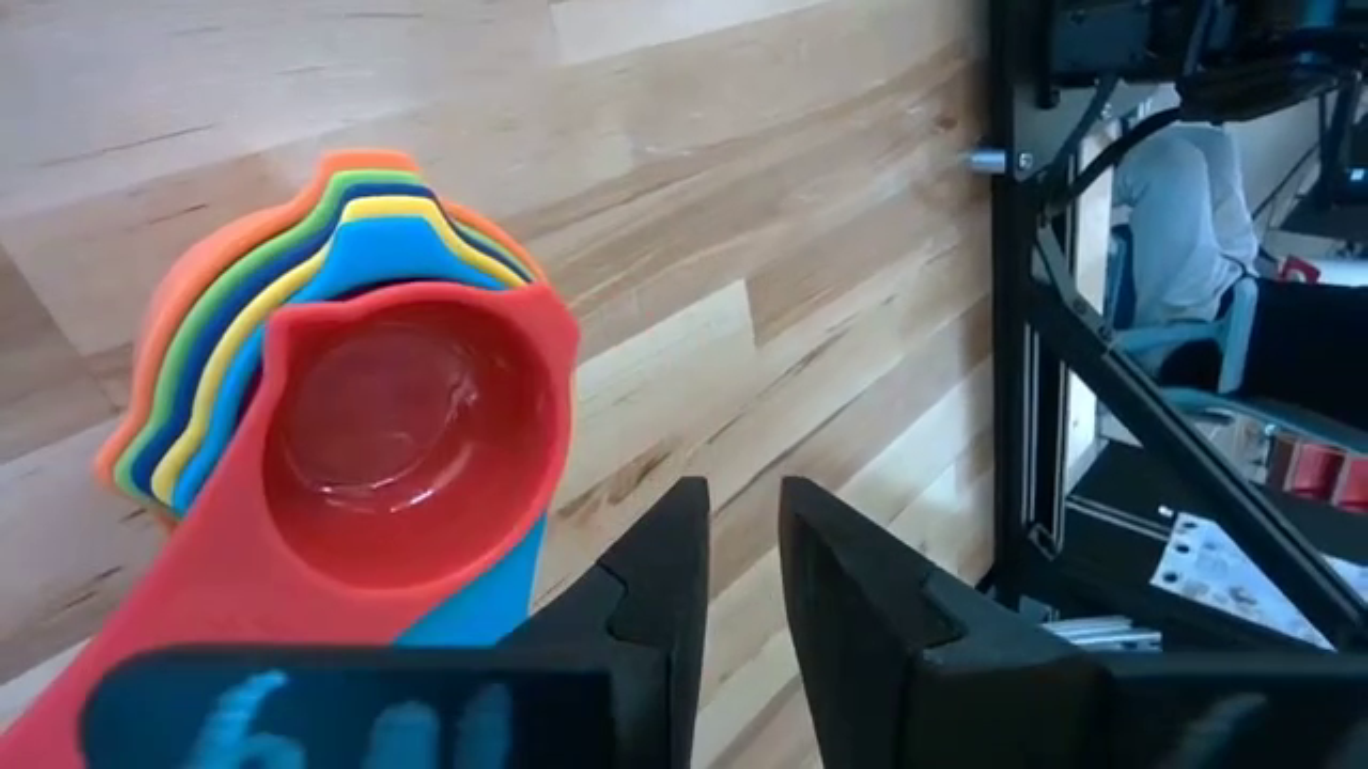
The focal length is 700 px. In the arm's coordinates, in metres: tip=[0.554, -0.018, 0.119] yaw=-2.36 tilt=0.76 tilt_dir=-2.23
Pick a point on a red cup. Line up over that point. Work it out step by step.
Red cup: pixel (407, 436)
Where the gripper would land: (550, 429)
Offset right in the image ≈ -0.025 m
Offset up in the image ≈ 0.001 m
Image right, in the arm's axes = (cos(yaw), sin(yaw)) = (cos(-2.36), sin(-2.36)) = (-0.710, -0.704)
Image up, in the arm's axes = (-sin(yaw), cos(yaw)) = (0.704, -0.710)
Move = offset right × image right + offset up × image up = -0.025 × (-0.710, -0.704) + 0.001 × (0.704, -0.710) = (0.018, 0.017) m
New position = tip + move = (0.554, -0.018) + (0.018, 0.017) = (0.572, -0.001) m
Distance to move = √(0.018² + 0.017²) = 0.025 m
Lined up to begin with (within 0.02 m)? 0.025 ≥ 0.02, so no
